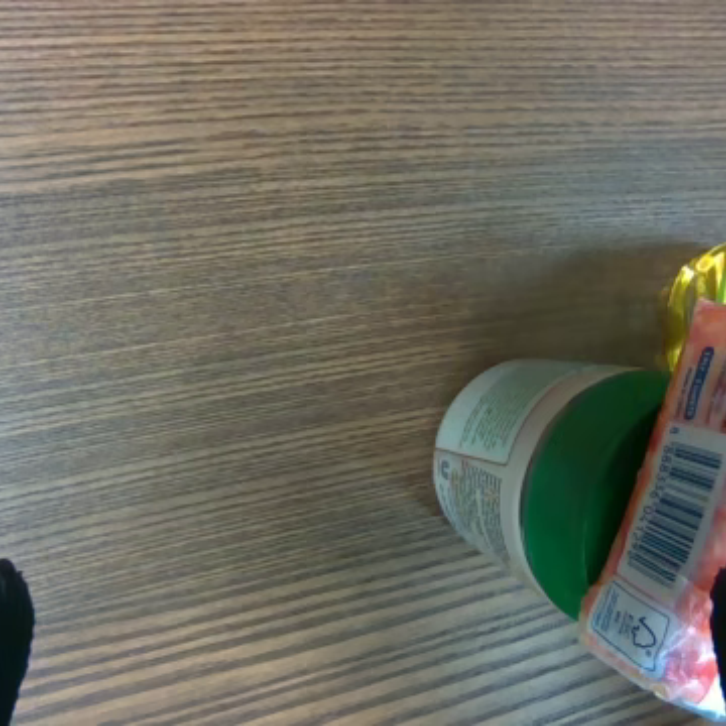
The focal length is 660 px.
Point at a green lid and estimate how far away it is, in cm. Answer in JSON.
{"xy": [587, 460], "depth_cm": 14.1}
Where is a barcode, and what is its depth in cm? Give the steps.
Location: (668, 533)
Endpoints: (651, 580), (706, 431)
Size in pixels = sqrt((706 - 651)^2 + (580 - 431)^2) = 159 px
Real size ≈ 2.9 cm
Depth = focal length * real size / size in pixels = 660 * 2.9 / 159 = 12.0 cm
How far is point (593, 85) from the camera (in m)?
0.23
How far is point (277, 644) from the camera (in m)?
0.20
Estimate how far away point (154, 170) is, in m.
0.19
